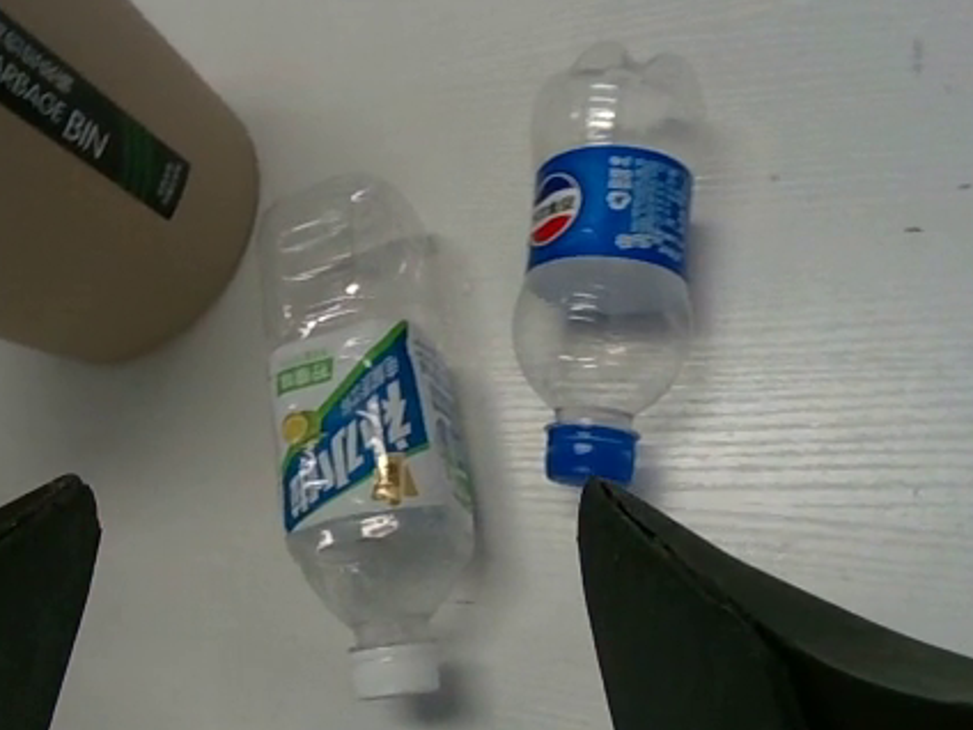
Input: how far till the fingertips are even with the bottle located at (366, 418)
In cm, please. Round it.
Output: approximately 11 centimeters
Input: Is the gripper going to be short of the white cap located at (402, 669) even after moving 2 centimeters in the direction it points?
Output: yes
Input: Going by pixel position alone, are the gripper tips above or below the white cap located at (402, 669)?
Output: above
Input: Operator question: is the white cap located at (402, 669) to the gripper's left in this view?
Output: no
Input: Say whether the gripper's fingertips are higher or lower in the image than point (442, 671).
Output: higher
